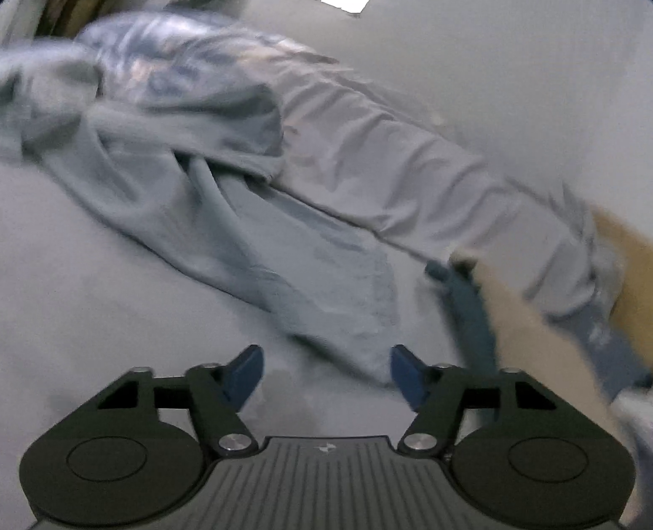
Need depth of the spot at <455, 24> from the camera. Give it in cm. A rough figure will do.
88 cm.
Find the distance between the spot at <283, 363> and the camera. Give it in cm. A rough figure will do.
18 cm.
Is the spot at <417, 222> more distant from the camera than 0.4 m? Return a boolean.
True
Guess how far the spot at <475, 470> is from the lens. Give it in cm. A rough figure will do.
4 cm.
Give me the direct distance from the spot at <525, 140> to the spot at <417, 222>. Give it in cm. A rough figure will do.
90 cm.
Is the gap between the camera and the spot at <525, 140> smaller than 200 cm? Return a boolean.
True
